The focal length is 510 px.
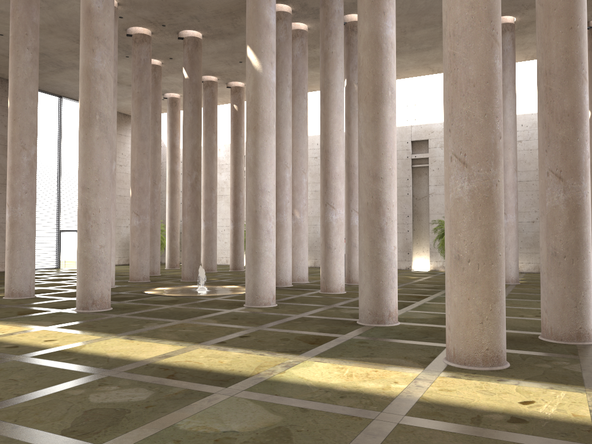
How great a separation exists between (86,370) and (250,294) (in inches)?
261

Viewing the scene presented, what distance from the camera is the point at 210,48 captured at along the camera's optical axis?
23502mm

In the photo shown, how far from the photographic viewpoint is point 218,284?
65.5 ft

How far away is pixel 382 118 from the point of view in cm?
1039

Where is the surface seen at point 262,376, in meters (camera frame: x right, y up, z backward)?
(-0.42, -1.95, -6.46)

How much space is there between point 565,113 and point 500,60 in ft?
7.52

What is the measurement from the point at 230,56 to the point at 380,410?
2208 centimetres

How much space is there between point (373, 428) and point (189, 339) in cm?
490

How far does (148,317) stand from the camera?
11.4 m

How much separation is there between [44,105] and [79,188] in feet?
69.6

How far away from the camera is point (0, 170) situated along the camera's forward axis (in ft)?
90.5

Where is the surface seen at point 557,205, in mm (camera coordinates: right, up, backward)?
(4408, 278, -8639)

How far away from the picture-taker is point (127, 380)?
630 cm

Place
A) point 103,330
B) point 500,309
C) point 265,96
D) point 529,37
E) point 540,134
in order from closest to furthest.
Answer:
point 500,309 → point 540,134 → point 103,330 → point 265,96 → point 529,37

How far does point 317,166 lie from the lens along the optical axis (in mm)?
31819

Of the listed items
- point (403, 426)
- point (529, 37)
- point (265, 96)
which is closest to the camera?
point (403, 426)

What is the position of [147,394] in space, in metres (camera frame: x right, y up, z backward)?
(-1.66, -1.92, -5.71)

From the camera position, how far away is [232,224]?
93.2ft

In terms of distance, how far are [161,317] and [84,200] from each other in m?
3.55

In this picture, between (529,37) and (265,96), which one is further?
(529,37)

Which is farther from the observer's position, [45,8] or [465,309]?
[45,8]

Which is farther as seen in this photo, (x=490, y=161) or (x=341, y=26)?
(x=341, y=26)

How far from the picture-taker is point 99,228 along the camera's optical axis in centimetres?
1244
